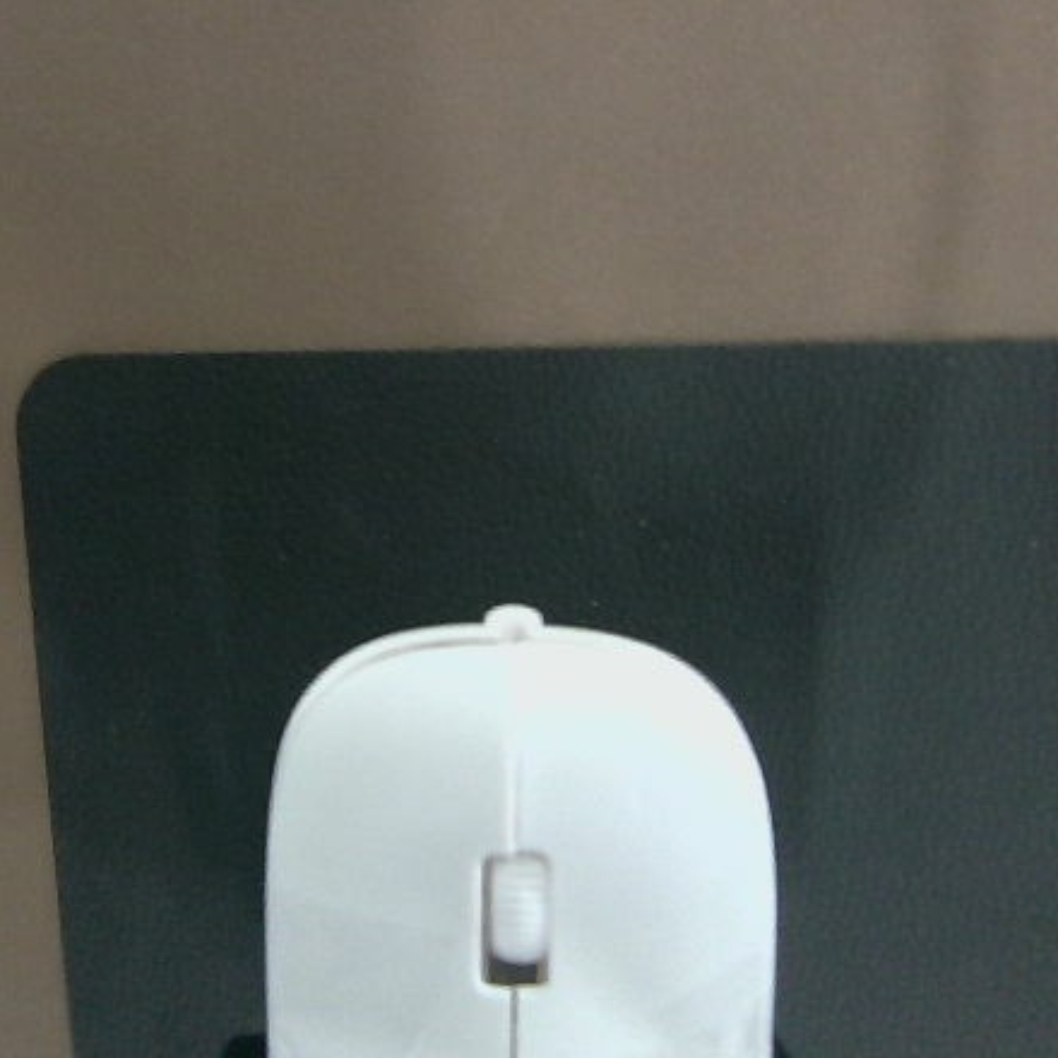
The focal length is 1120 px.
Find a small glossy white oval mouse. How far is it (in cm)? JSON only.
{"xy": [520, 842], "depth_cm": 12.0}
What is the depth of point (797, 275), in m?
0.15
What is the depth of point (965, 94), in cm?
14.4
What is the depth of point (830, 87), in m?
0.14
